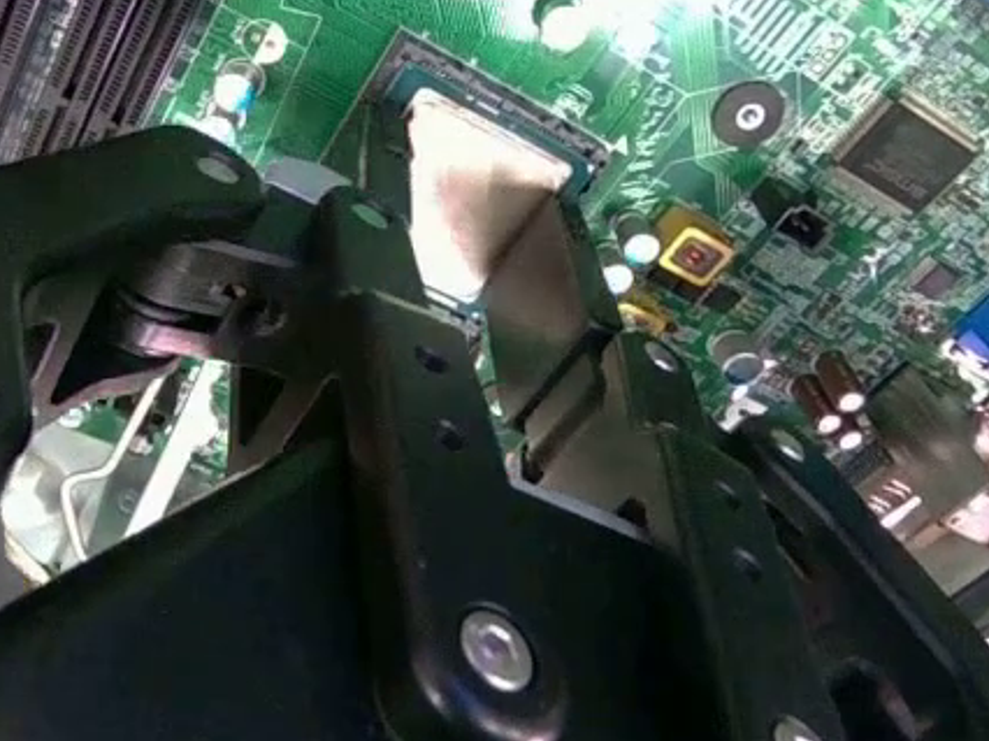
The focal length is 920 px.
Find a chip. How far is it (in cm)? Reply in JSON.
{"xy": [901, 152], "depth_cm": 15.9}
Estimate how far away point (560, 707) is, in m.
0.063
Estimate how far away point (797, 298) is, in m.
0.177
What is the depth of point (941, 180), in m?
0.163
